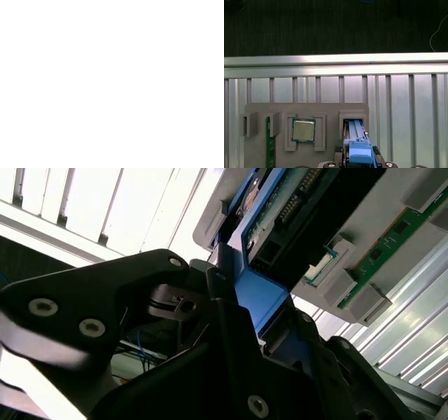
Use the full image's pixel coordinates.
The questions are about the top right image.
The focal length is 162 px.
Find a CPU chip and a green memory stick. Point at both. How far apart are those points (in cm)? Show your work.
CPU chip: at (303, 130), depth: about 25.1 cm
Green memory stick: at (268, 150), depth: about 24.3 cm
Offset in the image plane: about 5.9 cm
Depth offset = 25.1 - 24.3 = 0.8 cm
Distance = sqrt(offset in the image plane^2 + depth offset^2) = sqrt(5.9^2 + 0.8^2) = 6.0 cm
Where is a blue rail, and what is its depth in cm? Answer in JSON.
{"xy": [360, 159], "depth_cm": 11.6}
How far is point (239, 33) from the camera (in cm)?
111.3
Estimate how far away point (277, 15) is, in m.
1.11
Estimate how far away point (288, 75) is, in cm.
27.3
